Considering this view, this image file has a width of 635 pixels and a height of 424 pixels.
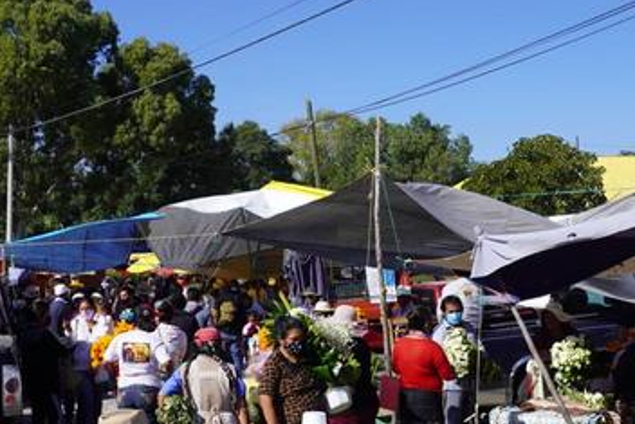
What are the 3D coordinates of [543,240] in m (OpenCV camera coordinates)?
(1.70, 0.22, 7.71)

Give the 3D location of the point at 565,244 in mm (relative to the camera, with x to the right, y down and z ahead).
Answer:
(1860, 243, 7709)

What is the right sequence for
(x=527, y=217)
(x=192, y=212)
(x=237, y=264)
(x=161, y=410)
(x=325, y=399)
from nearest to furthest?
1. (x=325, y=399)
2. (x=161, y=410)
3. (x=527, y=217)
4. (x=192, y=212)
5. (x=237, y=264)

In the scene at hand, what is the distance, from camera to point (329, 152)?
76.4 meters

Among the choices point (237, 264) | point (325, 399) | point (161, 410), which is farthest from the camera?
point (237, 264)

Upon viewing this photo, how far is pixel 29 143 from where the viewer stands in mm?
38655

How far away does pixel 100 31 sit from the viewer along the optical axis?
39.4 m

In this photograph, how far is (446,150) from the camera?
63.5 metres

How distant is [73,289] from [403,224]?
1220 cm

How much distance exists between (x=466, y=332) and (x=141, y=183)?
30.7 meters

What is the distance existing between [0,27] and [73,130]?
455cm

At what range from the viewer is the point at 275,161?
188ft

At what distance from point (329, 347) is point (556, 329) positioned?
11.1ft

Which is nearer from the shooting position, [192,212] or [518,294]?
[518,294]

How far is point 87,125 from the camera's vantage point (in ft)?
127

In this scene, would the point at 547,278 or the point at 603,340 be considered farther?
the point at 603,340

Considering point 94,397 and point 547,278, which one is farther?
point 94,397

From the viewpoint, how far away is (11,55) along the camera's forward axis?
121 ft

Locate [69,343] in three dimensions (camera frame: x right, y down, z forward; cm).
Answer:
(-296, 157, 1224)

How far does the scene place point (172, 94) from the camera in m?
39.8

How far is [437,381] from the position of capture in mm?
9130

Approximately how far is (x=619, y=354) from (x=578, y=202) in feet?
90.6

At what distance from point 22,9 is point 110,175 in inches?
278
